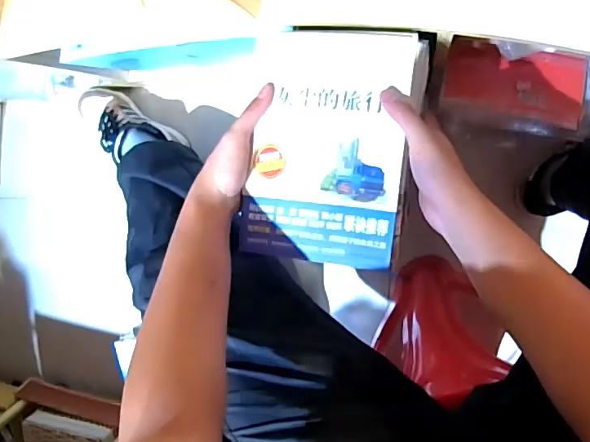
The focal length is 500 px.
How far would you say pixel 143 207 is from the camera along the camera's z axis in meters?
0.79

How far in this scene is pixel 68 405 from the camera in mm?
1075

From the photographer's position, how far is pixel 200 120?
1.03 metres

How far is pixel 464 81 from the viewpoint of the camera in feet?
2.30

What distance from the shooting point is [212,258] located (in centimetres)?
46.8

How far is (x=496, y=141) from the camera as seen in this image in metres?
0.87

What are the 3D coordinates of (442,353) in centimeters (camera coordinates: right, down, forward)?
(19.4, 17.4, 62.6)

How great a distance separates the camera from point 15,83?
35.40 inches

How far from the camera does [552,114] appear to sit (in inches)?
25.63

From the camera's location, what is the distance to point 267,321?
57.3 cm

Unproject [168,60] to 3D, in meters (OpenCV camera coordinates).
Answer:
(-0.209, -0.260, 0.766)
